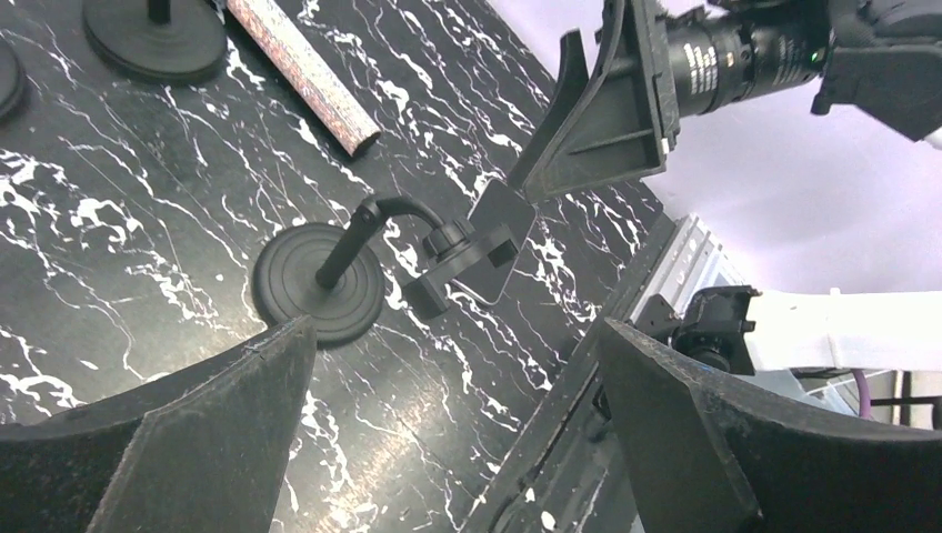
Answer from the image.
- The stand at (154, 38), left of the hand or right of it?
a: left
b: right
- a: left
- Do I correct left or right to get aligned with the phone?
a: left
b: right
- b: right
- How far ahead of the fingertips is the phone, measured along the gripper's pointing direction?
a: 0.32m
b: 0.65m
c: 1.32m
- a: 0.32m
